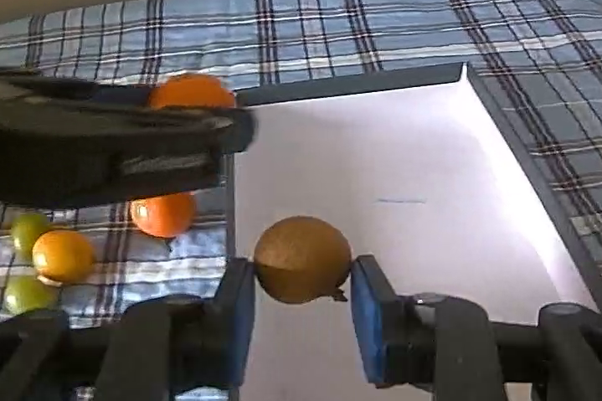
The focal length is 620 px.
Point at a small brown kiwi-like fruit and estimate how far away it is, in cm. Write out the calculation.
Position in the image: (304, 257)
Edge pixels: (298, 216), (306, 301)
Apparent size = √((306 - 298)² + (301 - 216)²) = 85 px
Real size ≈ 2.1 cm
Depth = focal length · real size / apparent size = 620 · 2.1 / 85 = 15.3 cm
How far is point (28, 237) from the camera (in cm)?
36.5
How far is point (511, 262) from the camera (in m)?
0.328
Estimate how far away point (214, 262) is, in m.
0.361
